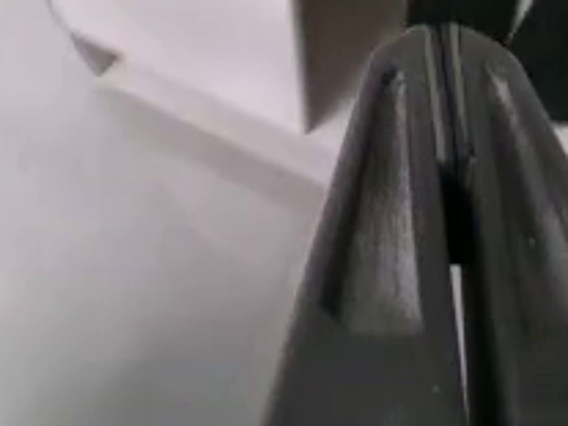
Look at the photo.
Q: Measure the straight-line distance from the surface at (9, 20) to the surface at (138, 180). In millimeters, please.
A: 247 millimeters
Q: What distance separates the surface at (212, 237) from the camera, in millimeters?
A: 1011 millimeters
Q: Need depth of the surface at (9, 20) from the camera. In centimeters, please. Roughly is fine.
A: 107 centimeters
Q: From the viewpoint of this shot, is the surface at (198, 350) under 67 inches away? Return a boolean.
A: True
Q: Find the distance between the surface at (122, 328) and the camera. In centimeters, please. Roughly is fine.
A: 102 centimeters
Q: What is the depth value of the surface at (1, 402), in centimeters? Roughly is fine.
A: 102 centimeters
